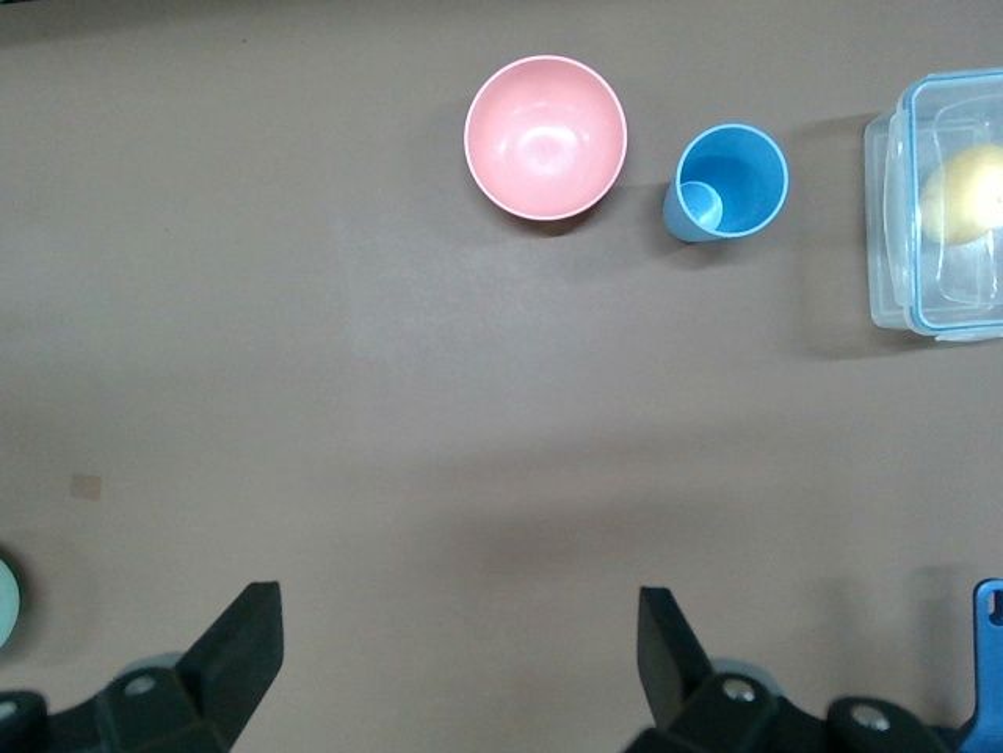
[INFO] the pink bowl width across: 0.14 metres
[INFO] real distance the blue cup at (731, 184) to the pink bowl at (546, 138): 0.17 metres
